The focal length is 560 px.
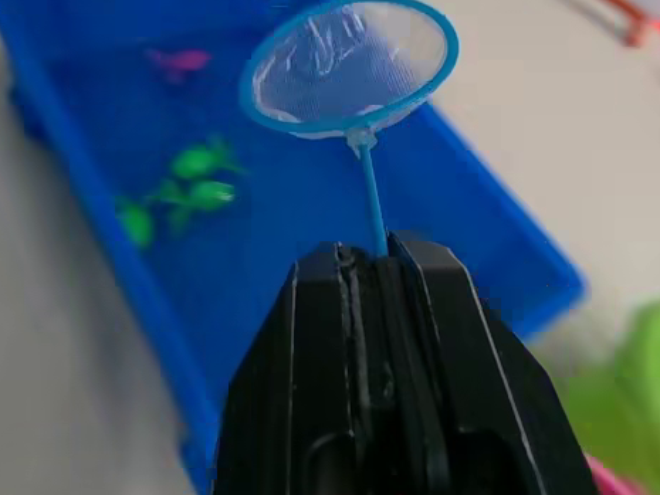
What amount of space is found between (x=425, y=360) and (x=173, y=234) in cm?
24.0

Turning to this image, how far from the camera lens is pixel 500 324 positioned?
6.6 centimetres

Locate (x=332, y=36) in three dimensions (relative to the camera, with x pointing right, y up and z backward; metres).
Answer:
(0.001, 0.080, -0.206)

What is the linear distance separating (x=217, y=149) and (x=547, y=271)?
0.195 metres

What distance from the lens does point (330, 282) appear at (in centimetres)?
7.1

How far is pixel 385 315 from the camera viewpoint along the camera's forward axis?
69 millimetres

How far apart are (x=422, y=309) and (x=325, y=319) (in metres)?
0.012

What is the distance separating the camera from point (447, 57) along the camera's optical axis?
18.0cm

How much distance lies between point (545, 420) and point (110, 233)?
202 millimetres

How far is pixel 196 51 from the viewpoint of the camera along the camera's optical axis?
1.124 ft

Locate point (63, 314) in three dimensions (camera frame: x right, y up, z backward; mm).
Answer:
(-129, -32, -272)

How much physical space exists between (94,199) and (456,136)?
191 mm

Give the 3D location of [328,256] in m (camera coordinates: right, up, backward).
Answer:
(0.000, -0.001, -0.079)

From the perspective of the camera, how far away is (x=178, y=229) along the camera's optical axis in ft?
0.944

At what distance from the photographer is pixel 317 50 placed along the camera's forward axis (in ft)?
0.679

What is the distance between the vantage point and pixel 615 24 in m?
0.582

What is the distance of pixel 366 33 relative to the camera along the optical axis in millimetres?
201
